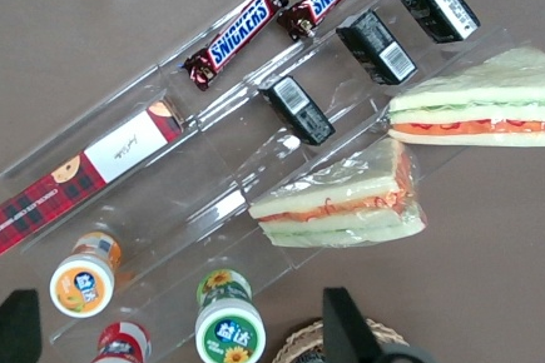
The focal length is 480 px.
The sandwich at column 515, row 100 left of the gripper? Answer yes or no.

No

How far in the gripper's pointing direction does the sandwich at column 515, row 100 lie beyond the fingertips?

234 millimeters

